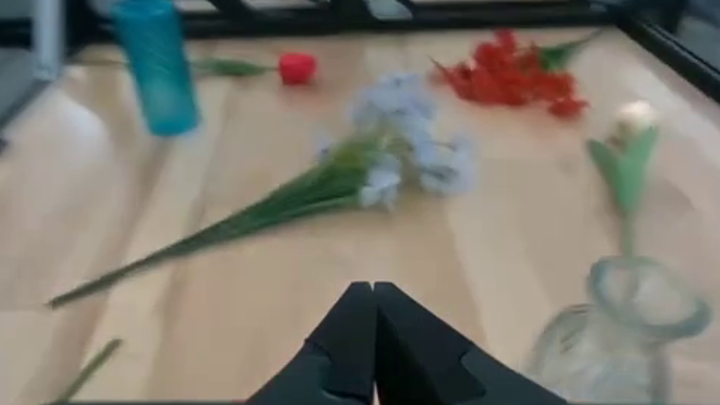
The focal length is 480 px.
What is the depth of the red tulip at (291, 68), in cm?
53.2
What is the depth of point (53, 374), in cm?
26.9
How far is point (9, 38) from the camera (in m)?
0.65
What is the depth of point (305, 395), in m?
0.06
